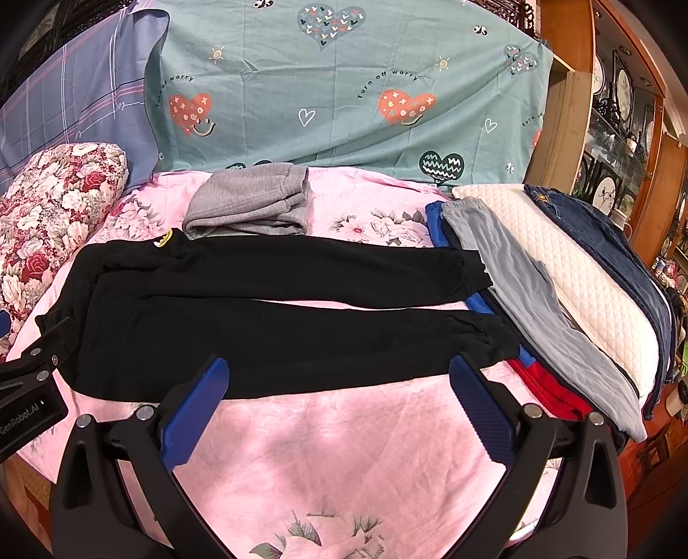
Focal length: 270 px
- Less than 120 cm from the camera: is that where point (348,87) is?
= Yes
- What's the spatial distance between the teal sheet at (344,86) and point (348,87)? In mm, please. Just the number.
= 12
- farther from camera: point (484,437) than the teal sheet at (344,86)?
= No
